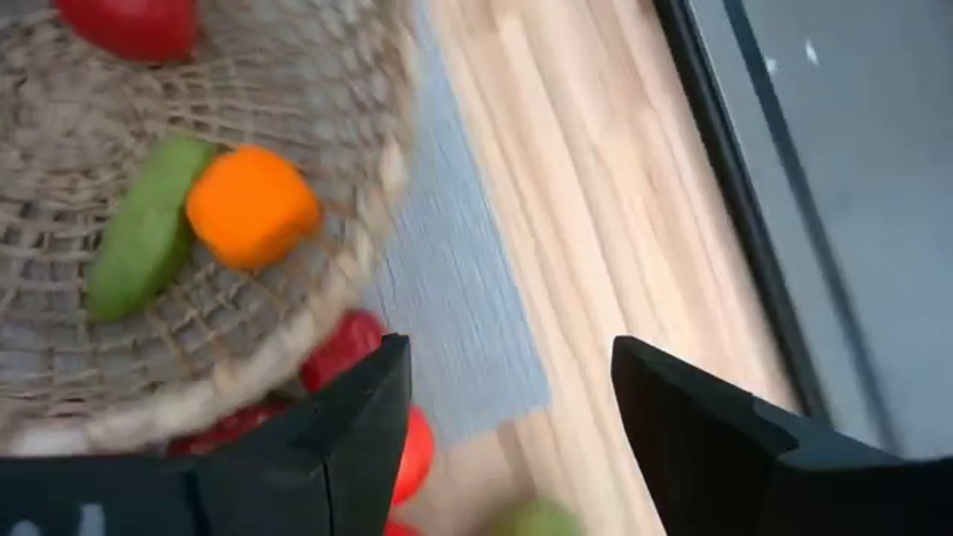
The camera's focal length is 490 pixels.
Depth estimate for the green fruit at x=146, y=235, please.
Roughly 28.7 cm from the viewpoint.

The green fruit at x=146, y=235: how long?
Roughly 11.8 cm.

